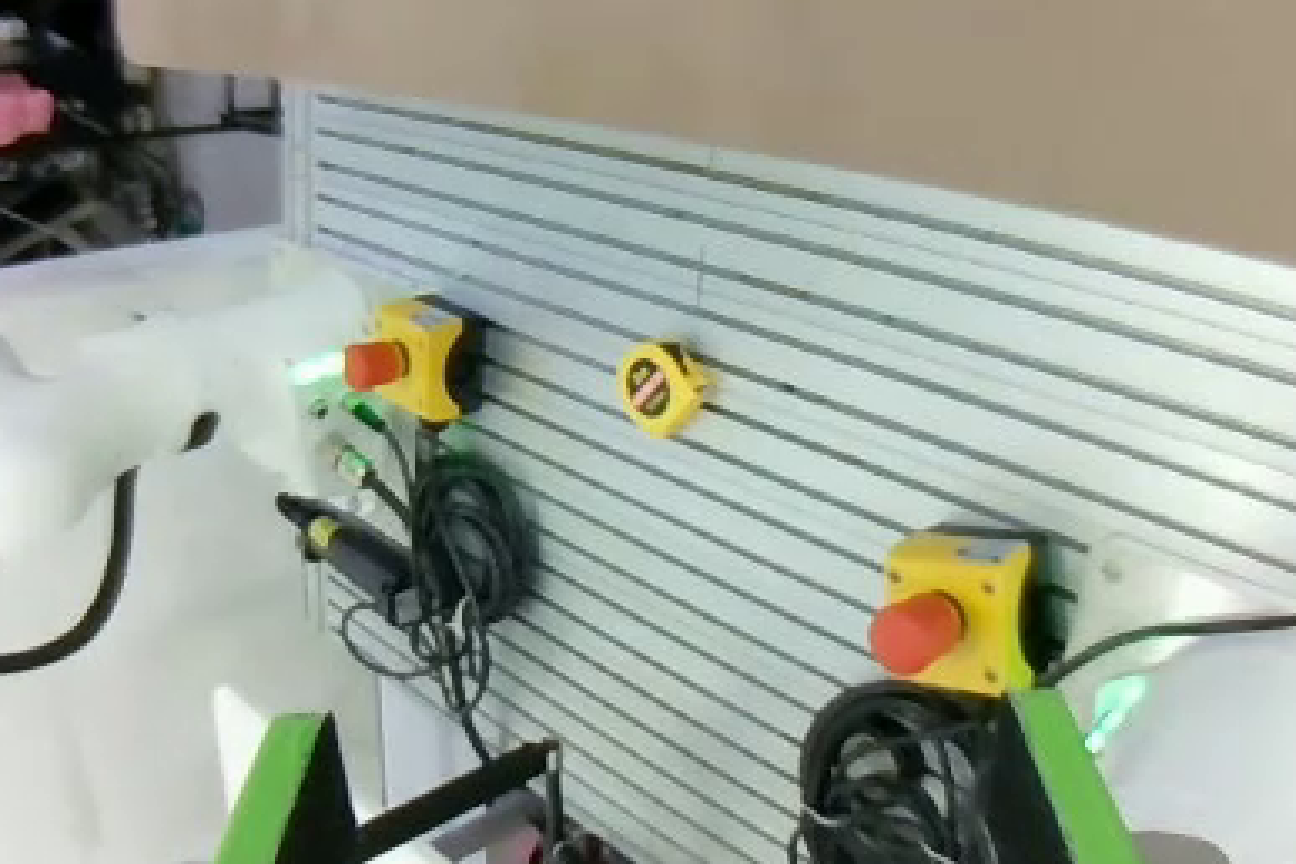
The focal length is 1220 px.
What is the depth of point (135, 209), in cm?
321.4
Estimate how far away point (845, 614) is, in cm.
75.1
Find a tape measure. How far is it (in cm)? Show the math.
Position in the image: (661, 376)
Edges: (627, 353), (691, 417)
Apparent size = √((691 − 627)² + (417 − 353)²) = 91 px
Real size ≈ 6.2 cm
Distance = focal length × real size ÷ apparent size = 1220 × 6.2 ÷ 91 = 83.1 cm
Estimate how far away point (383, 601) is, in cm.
106.4
